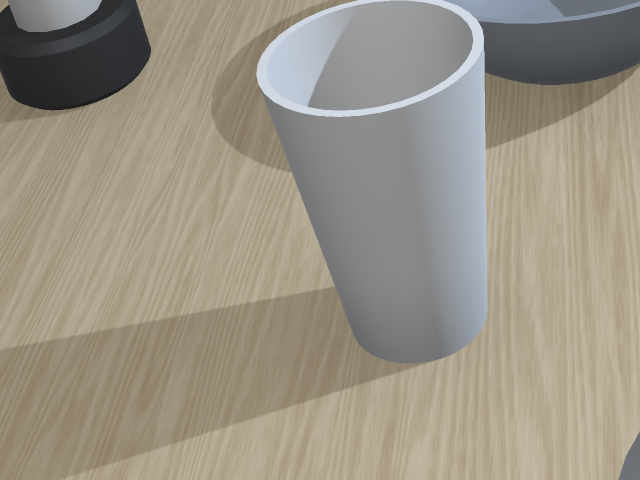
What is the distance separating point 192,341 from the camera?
42.3 centimetres

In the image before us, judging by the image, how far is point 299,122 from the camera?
1.098 ft

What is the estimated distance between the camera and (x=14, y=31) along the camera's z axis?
0.56 m

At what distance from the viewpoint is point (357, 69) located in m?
0.38

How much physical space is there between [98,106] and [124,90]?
15mm

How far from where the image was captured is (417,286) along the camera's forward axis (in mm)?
369

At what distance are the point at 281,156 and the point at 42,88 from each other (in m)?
0.13

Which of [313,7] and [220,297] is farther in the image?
[313,7]

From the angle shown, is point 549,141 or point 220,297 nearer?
point 220,297

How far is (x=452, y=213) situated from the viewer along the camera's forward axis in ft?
1.17

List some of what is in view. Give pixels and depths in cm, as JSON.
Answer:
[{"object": "cup", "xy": [390, 165], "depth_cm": 33.6}]

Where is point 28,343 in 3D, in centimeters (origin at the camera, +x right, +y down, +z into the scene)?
(-10.4, 3.7, 43.9)

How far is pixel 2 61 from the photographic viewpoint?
55.9cm

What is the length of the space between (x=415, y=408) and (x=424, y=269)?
45 mm

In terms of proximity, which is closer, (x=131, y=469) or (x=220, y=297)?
(x=131, y=469)

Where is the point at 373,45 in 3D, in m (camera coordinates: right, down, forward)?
(0.017, -0.060, 0.380)

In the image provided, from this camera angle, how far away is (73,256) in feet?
1.56
